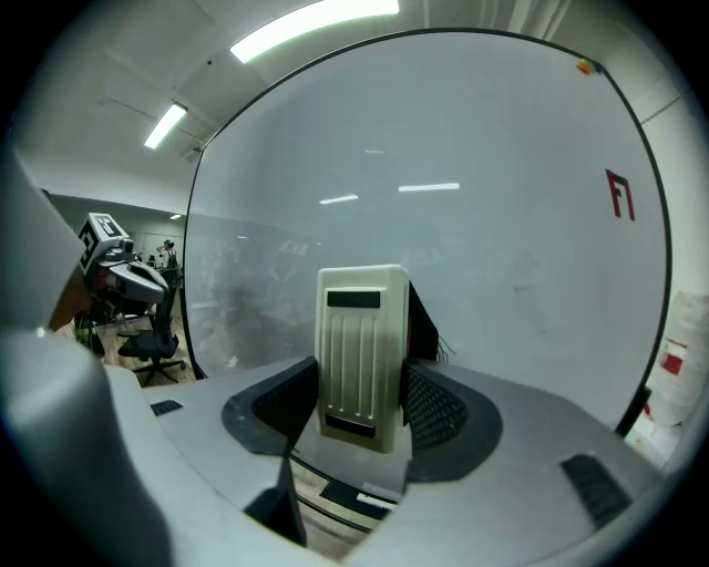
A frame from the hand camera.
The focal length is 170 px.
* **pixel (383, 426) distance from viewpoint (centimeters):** 7.4
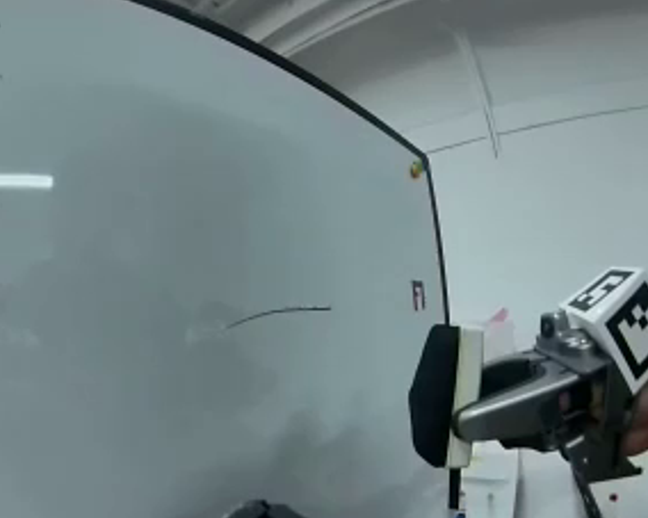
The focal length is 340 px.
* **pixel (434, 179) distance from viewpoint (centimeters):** 168.4
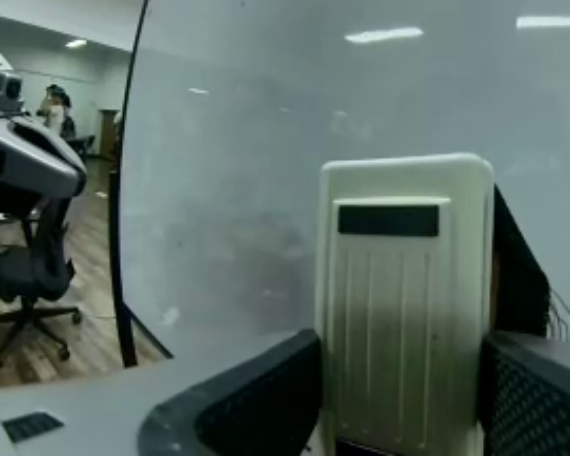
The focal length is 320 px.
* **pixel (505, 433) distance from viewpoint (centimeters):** 6.1
